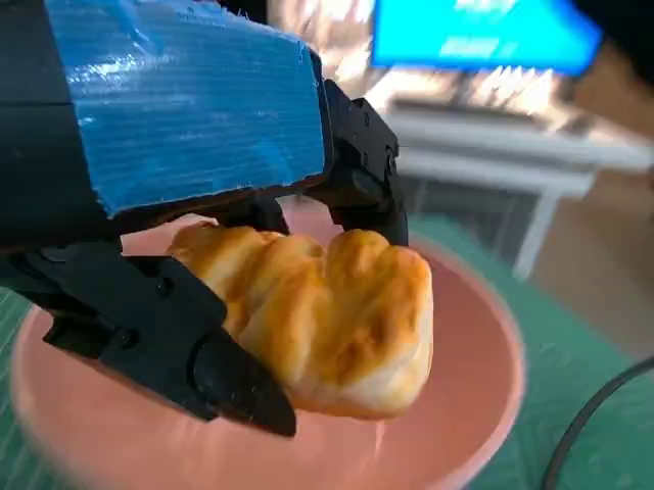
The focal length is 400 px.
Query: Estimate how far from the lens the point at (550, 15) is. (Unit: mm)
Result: about 1029 millimeters
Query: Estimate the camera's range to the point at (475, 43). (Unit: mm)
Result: about 1098 millimeters
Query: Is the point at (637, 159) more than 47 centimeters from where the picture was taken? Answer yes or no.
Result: yes
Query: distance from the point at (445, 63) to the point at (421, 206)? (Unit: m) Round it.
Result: about 0.45 meters
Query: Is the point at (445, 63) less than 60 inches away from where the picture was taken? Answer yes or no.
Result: yes
